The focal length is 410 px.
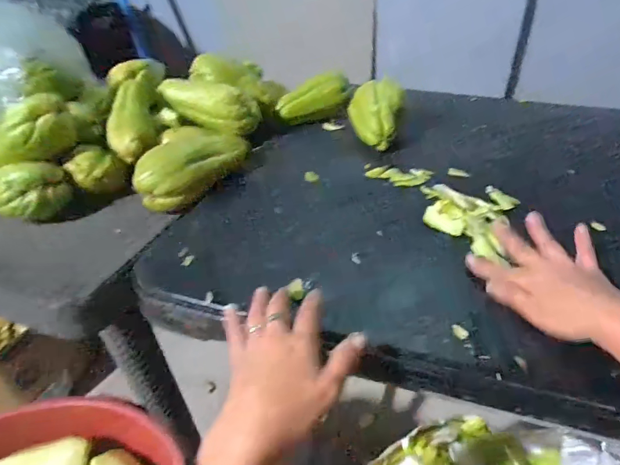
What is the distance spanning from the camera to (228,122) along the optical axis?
2.268ft

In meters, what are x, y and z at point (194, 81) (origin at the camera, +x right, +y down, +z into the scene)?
(-0.190, -0.252, 0.708)

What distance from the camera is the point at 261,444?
0.938 feet

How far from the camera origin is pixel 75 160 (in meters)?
0.620

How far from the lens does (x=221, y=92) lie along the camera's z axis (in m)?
0.681

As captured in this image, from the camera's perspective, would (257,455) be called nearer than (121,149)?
Yes

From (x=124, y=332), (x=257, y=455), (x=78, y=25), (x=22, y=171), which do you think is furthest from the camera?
(x=78, y=25)

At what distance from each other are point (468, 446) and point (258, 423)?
1.522ft

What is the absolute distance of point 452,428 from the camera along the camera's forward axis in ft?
2.175

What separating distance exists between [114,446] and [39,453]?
0.278 ft

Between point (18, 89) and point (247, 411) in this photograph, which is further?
point (18, 89)

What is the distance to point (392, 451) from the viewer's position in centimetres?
62.0

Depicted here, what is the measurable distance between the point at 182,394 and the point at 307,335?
1.963 ft

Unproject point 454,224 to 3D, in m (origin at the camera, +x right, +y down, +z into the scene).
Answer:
(0.182, -0.010, 0.503)

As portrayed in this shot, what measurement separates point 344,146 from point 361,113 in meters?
0.062

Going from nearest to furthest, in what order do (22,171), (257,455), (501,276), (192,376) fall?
(257,455) < (501,276) < (22,171) < (192,376)

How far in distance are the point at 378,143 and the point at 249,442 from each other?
0.501 meters

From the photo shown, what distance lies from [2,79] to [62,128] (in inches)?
3.29

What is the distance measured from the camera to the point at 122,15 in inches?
59.14

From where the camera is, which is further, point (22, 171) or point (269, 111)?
point (269, 111)

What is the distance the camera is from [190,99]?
681 mm

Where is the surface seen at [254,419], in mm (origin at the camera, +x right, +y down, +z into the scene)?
(-38, 131, 294)

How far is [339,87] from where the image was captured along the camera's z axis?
30.99 inches
